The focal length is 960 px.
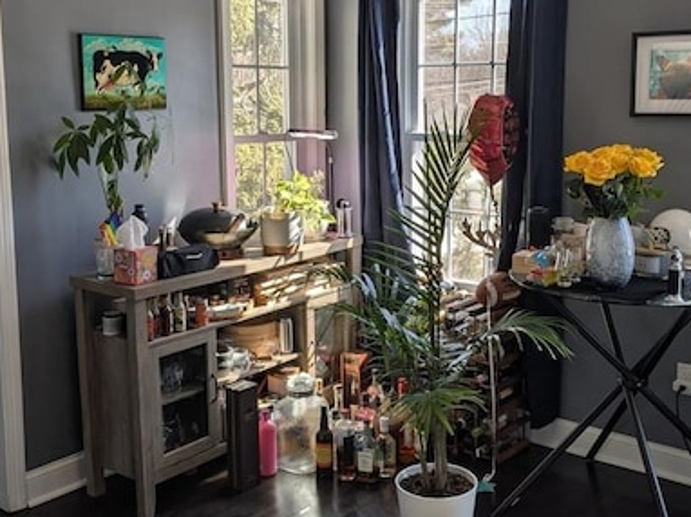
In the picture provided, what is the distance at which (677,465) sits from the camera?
3767 mm

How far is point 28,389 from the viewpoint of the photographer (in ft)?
12.1

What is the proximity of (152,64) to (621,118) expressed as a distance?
6.23 ft

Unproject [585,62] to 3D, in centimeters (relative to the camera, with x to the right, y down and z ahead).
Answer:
(96, -79, 380)

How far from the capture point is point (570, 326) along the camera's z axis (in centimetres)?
349

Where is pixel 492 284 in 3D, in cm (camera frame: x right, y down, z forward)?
(60, 11, 389)

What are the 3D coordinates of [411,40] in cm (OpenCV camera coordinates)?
(31, -101, 439)

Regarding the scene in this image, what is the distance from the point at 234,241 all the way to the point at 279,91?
101 centimetres

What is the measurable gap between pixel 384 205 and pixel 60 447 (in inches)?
68.2

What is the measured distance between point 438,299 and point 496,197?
43.6 inches

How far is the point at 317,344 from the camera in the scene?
172 inches

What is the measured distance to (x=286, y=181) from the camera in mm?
4386

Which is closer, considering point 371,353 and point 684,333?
point 684,333

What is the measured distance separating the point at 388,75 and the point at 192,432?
1781 mm

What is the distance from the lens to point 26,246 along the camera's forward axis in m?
3.59

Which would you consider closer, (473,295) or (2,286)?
(2,286)

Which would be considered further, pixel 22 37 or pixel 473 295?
pixel 473 295

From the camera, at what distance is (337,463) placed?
152 inches

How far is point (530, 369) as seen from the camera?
398cm

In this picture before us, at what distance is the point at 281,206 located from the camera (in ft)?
13.6

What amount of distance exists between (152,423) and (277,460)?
630 mm
